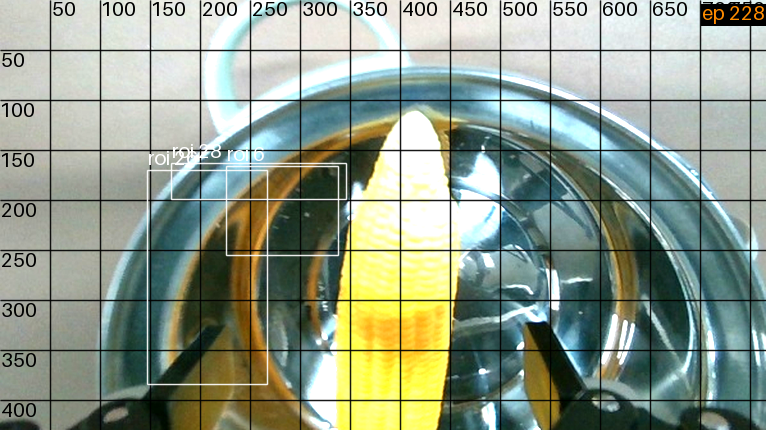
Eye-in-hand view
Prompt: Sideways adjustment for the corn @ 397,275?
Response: Right by 0.2 inches.

